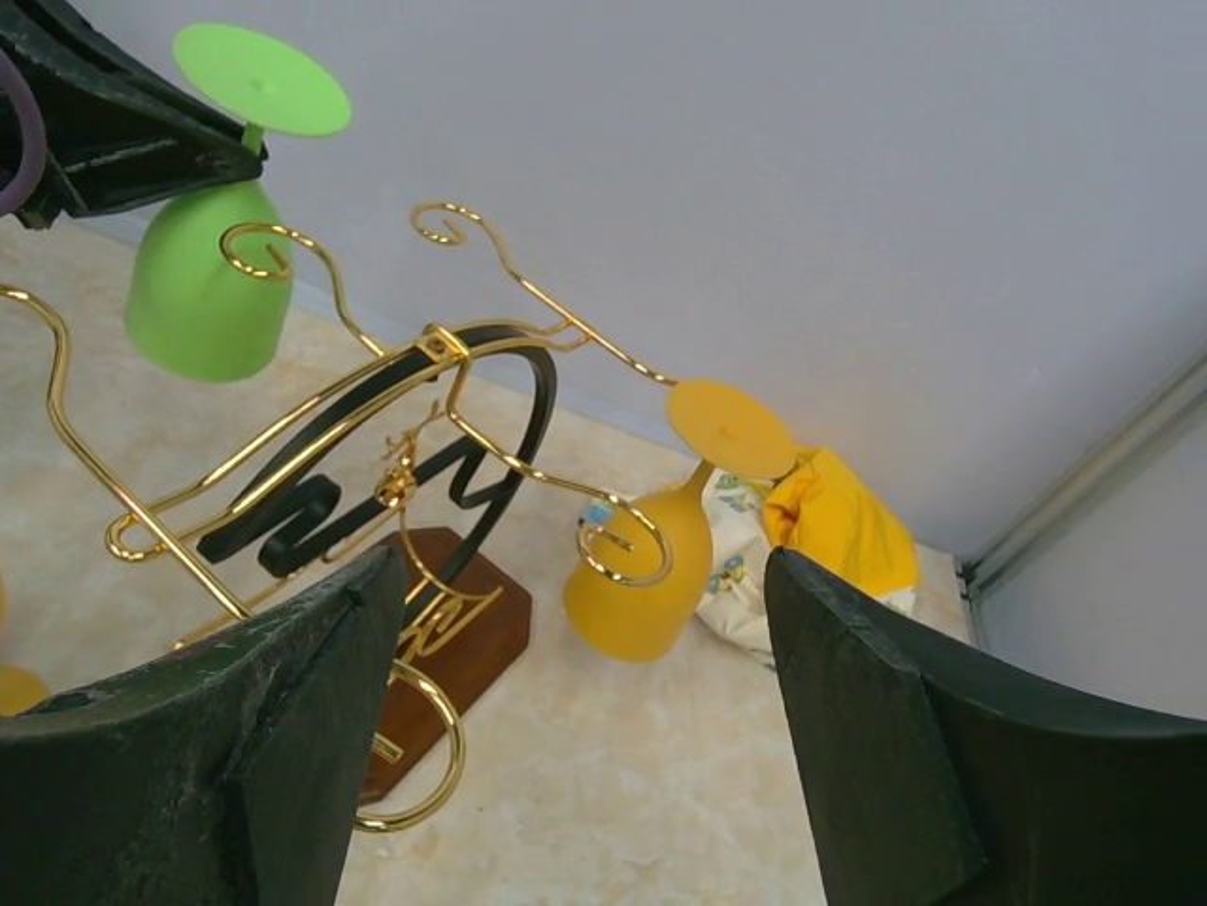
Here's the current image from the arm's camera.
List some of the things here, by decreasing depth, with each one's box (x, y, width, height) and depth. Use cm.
1. yellow cloth: [764, 447, 154, 151], 60.4 cm
2. white patterned cloth: [581, 472, 336, 196], 60.1 cm
3. gold metal glass rack: [0, 202, 675, 630], 22.3 cm

